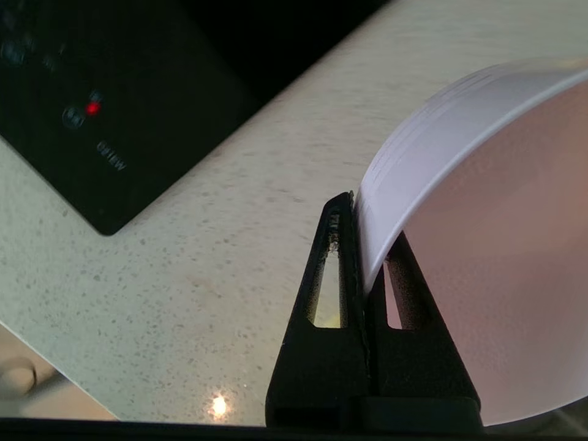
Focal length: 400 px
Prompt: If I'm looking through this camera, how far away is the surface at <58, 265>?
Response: About 11.5 inches.

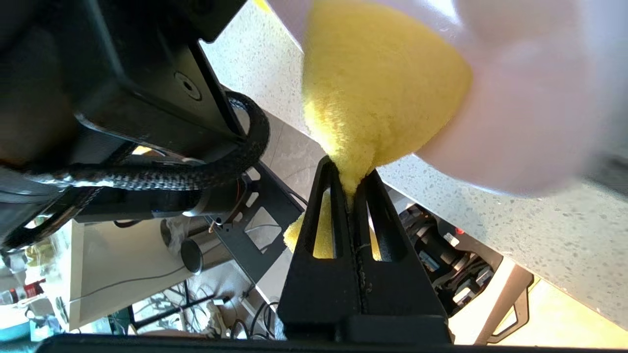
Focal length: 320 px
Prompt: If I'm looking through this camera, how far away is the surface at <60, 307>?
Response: About 52.0 inches.

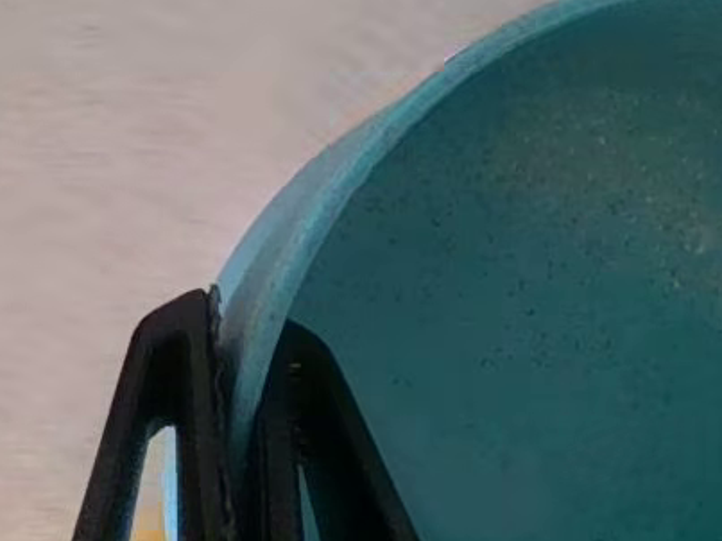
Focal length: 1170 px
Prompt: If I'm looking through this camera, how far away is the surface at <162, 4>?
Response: About 14.4 inches.

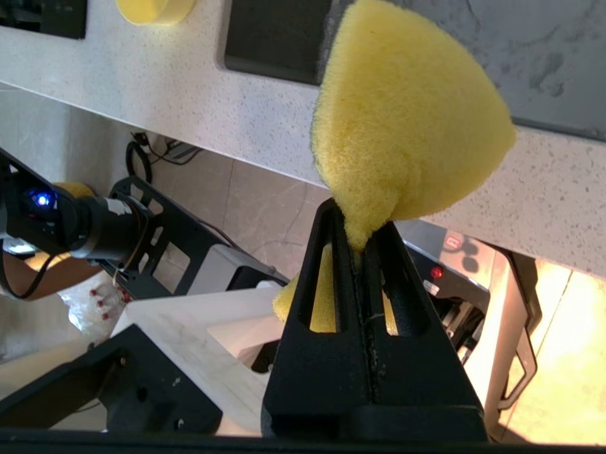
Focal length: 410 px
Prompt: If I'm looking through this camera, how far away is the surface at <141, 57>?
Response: About 22.7 inches.

